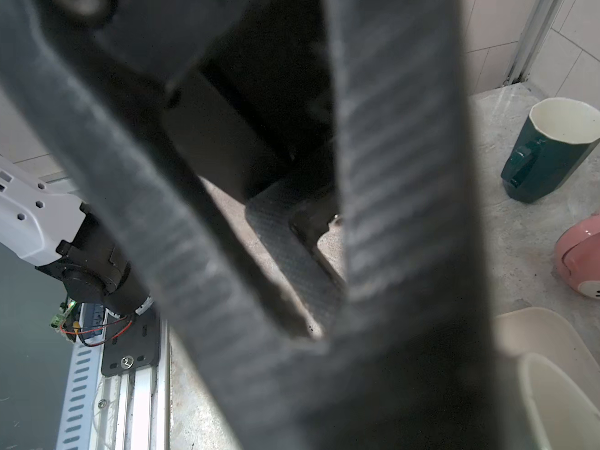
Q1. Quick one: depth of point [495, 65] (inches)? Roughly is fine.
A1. 26 inches

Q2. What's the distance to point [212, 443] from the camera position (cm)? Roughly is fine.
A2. 32 centimeters

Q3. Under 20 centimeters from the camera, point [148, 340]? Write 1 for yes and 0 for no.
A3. 0

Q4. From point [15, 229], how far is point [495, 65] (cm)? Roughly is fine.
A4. 83 centimeters

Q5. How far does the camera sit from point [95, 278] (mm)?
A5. 339 millimeters

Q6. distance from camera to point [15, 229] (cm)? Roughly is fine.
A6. 29 centimeters

